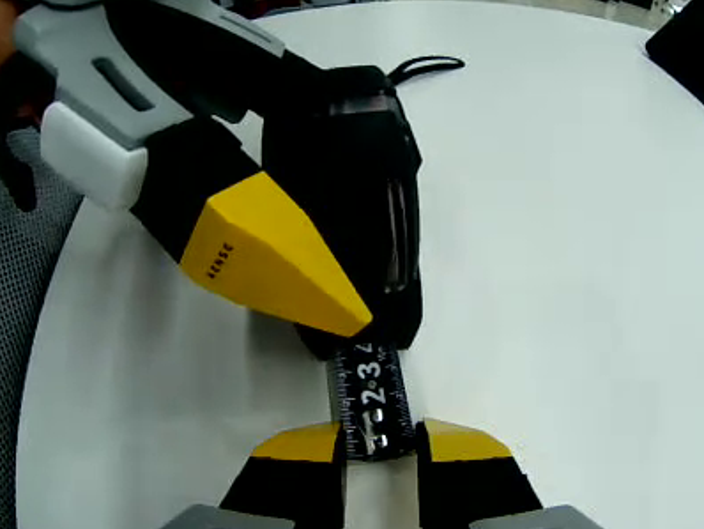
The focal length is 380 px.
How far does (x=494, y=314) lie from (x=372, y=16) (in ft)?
1.16

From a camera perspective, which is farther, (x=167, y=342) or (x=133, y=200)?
(x=167, y=342)

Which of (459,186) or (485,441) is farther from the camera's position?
(459,186)

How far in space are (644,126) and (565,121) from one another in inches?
3.31

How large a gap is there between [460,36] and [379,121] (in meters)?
0.30

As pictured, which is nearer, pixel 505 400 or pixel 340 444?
pixel 340 444

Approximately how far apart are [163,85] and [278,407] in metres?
0.12

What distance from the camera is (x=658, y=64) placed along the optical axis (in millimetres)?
286

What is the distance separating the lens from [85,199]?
218 mm

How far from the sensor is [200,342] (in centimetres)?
15.2

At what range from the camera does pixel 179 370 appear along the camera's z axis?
0.14 m

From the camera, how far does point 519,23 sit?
12.93 inches

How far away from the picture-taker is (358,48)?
0.30 metres

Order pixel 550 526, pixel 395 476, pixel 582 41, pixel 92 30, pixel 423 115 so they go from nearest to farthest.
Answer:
pixel 550 526
pixel 92 30
pixel 395 476
pixel 423 115
pixel 582 41

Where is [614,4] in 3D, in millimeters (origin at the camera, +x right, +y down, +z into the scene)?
(2848, -2824, 2597)

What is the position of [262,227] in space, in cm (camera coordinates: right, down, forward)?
(-2.0, -0.8, 8.1)

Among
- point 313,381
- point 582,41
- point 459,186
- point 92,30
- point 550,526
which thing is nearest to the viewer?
point 550,526

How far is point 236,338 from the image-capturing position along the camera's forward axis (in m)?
0.15

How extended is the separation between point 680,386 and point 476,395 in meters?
0.10

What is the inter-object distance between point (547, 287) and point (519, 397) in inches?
2.09

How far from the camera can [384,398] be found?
11.7 centimetres

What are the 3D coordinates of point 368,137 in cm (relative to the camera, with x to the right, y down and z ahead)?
(0.4, -3.2, 9.1)

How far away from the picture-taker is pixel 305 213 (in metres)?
0.09
